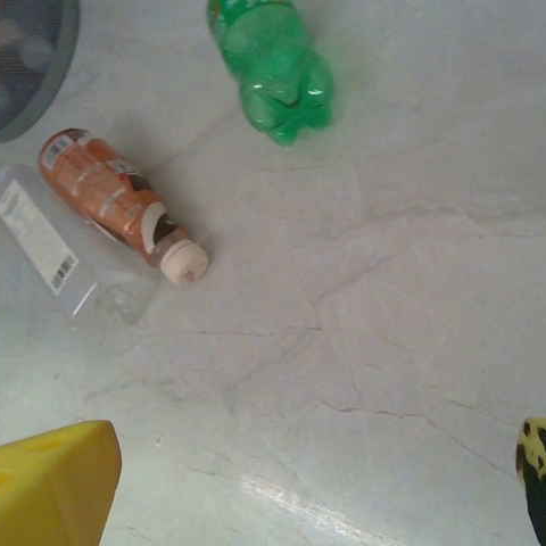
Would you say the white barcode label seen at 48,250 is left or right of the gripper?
left
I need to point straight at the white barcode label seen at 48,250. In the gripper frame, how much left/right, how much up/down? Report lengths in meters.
0.204 to the left, then 0.062 down
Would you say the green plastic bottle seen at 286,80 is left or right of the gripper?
left
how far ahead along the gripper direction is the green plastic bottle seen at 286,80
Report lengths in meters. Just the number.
0.228
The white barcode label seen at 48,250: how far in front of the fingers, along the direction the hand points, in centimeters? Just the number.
24.5
